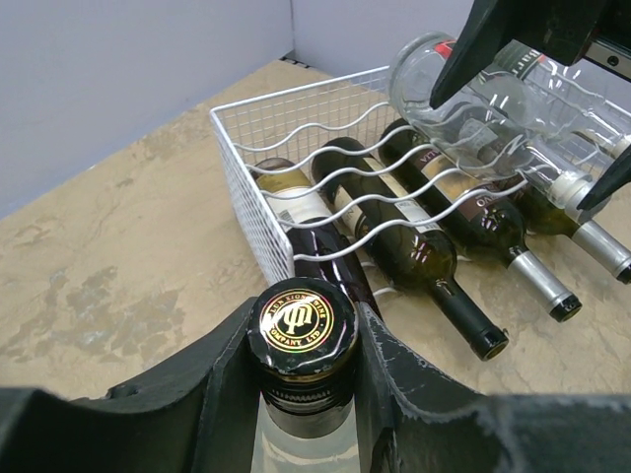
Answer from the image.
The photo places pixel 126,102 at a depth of 24.6 in.
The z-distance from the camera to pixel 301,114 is 26.9 in.
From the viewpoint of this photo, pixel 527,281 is 15.8 in away.
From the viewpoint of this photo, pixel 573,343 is 15.9 in away.
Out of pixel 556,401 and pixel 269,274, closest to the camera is pixel 556,401.
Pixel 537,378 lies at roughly 15.0 in from the camera.
